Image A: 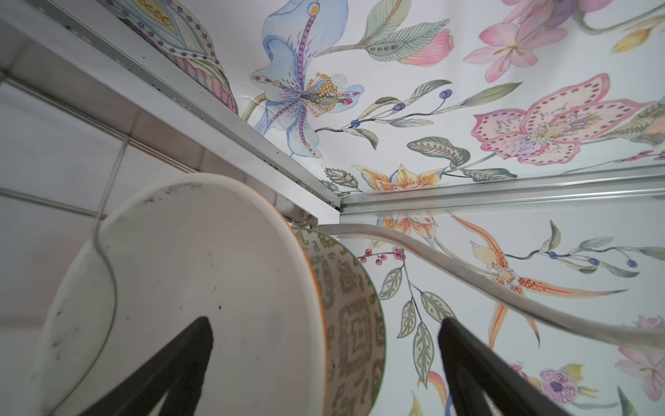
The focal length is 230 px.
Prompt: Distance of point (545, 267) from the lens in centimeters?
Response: roughly 36.8 cm

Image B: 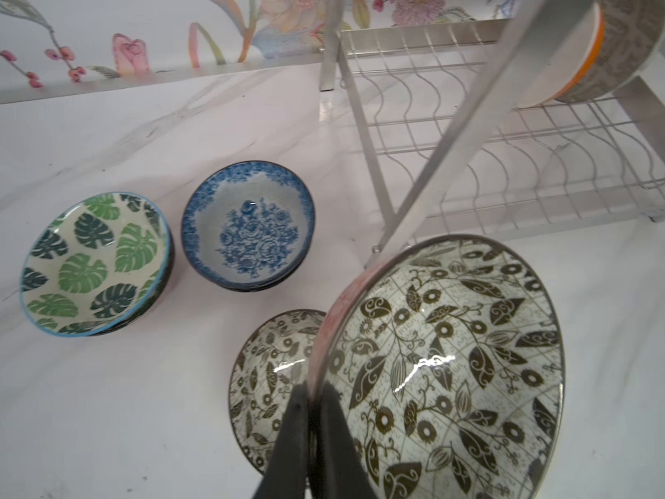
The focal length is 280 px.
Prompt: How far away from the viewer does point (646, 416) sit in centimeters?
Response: roughly 29.9 cm

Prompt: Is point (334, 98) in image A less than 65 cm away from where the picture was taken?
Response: yes

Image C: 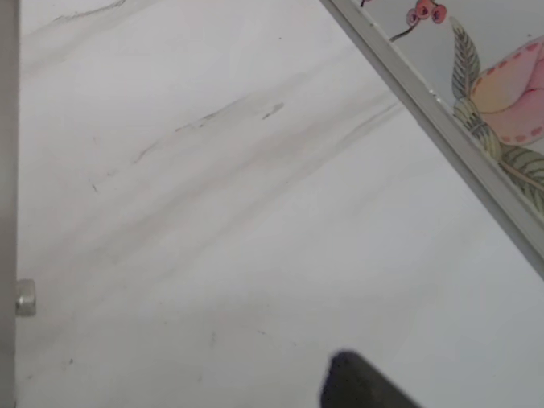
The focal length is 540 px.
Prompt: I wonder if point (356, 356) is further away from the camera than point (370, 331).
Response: no

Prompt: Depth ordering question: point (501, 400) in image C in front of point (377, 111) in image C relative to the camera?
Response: yes

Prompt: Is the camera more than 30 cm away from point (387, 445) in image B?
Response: no

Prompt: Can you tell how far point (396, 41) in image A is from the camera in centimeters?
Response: roughly 19.6 cm

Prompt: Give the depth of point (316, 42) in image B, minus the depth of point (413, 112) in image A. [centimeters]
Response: 16.3 cm

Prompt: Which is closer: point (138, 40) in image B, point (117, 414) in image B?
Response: point (117, 414) in image B

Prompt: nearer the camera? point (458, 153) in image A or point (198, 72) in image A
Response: point (198, 72) in image A

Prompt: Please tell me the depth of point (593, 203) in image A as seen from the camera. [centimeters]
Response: roughly 36.0 cm

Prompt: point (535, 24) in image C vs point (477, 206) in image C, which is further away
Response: point (535, 24) in image C

